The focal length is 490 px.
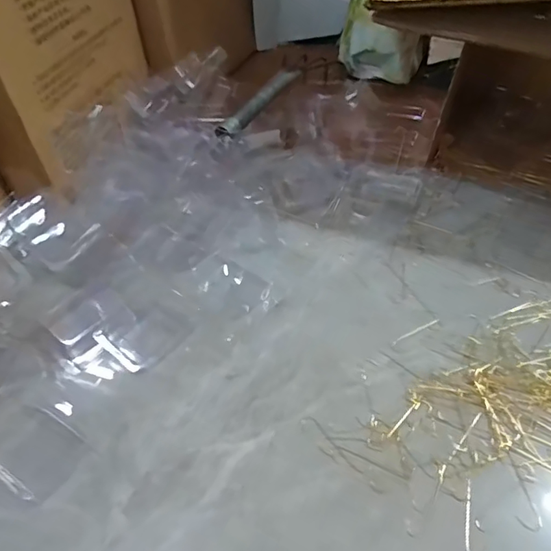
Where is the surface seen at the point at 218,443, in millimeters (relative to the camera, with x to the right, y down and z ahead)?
(-46, 135, 399)

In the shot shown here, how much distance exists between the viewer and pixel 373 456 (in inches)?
15.09

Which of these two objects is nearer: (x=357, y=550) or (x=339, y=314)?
(x=357, y=550)

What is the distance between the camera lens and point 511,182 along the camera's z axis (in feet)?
1.991

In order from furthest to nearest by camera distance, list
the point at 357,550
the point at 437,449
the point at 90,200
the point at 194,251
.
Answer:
the point at 90,200
the point at 194,251
the point at 437,449
the point at 357,550

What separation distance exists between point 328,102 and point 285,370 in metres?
0.415

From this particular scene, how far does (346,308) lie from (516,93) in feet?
1.499

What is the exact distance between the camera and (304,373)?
440 mm

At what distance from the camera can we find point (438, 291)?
491 mm

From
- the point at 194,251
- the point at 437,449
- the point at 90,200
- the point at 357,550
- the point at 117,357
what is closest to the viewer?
the point at 357,550

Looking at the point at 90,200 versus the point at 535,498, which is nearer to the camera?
the point at 535,498

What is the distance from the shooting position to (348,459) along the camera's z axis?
1.255 ft

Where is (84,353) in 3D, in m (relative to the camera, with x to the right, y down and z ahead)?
(-0.178, 0.072, 0.461)

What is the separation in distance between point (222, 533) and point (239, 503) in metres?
0.023

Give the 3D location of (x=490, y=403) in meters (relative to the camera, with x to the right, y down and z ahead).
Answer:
(0.177, 0.105, 0.403)

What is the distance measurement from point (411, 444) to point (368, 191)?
31.9 cm

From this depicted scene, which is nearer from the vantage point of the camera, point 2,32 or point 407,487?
point 407,487

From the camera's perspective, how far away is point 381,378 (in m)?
0.429

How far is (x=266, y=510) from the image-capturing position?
36.2cm

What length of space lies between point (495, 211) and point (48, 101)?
53.5 centimetres

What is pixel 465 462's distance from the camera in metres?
0.376

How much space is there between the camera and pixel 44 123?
0.565 metres

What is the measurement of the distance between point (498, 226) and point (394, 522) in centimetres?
34.9
